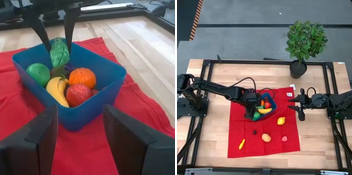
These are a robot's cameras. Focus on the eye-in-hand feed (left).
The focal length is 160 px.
Give the two-axis move, ignoring depth, that centers the gripper on the cucumber located at (59,52). I need it in centimeters. -> left by 2.5; up by 1.5
What's the horizontal offset of the tupperware located at (106,87) from the tool tip in this view (centimeters)? -> right by 4.6
After going 10 cm forward, am I still short of the cucumber located at (59,52)? -> yes
